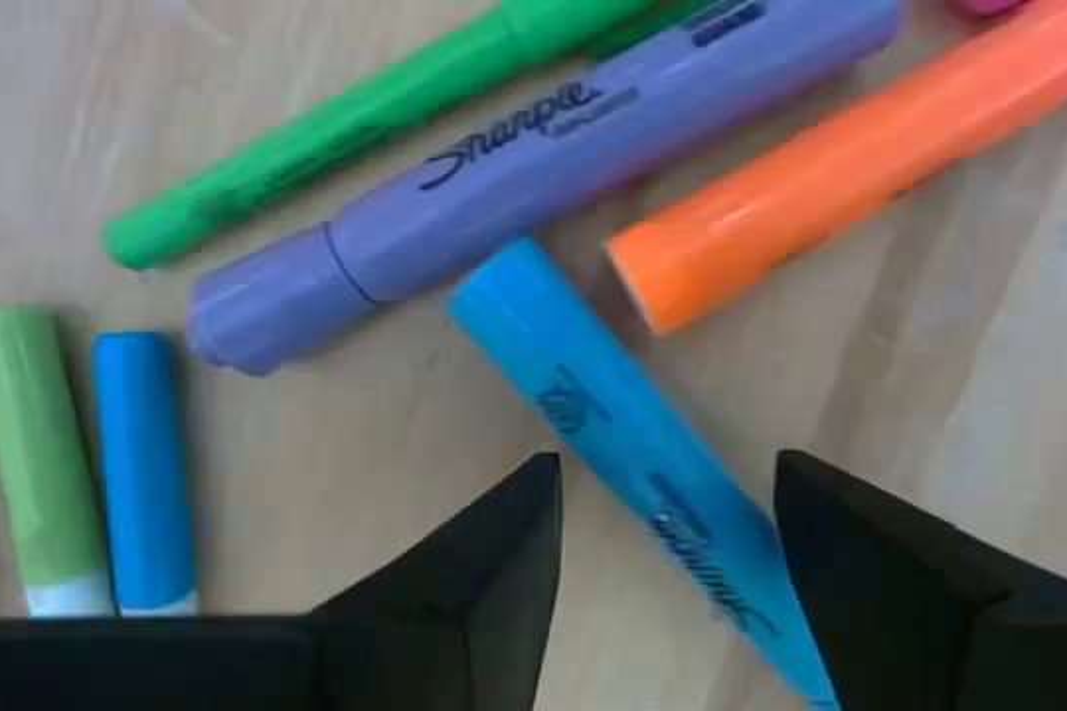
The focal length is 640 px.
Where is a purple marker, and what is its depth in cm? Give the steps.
Pixel: (556, 168)
Edges: (514, 111), (568, 213)
Apparent span = sqrt((568 - 514)**2 + (213 - 111)**2) = 115 px
Actual span ~ 1.7 cm
Distance from the camera = focal length * actual span / apparent span = 640 * 1.7 / 115 = 9.5 cm
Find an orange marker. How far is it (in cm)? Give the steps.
Pixel: (894, 137)
Edges: (892, 83), (940, 169)
Apparent span = sqrt((940 - 892)**2 + (169 - 83)**2) = 98 px
Actual span ~ 1.5 cm
Distance from the camera = focal length * actual span / apparent span = 640 * 1.5 / 98 = 9.8 cm
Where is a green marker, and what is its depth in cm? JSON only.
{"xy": [360, 121], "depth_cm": 10.1}
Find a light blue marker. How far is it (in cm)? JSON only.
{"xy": [627, 465], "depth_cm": 9.7}
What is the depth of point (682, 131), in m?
0.10
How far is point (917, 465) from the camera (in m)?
0.12
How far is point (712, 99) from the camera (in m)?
0.10
